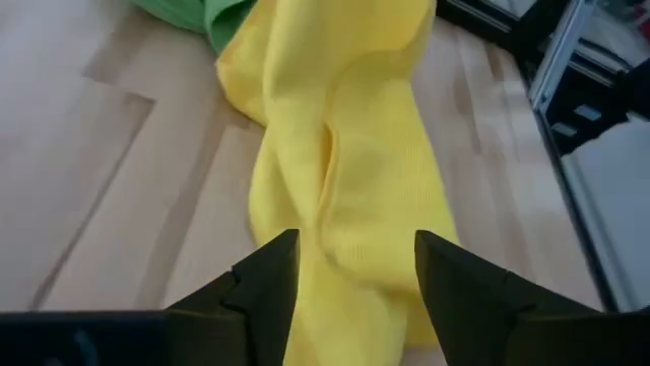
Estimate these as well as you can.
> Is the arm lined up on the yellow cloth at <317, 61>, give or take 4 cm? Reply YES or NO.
NO
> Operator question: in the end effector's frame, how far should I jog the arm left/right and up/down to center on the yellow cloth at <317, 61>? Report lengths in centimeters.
1.6 cm to the left and 5.8 cm up
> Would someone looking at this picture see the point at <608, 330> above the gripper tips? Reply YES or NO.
NO
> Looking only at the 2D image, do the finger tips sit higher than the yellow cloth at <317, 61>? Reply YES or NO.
NO
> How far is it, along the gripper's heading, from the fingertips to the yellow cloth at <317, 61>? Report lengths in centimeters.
10.5 cm
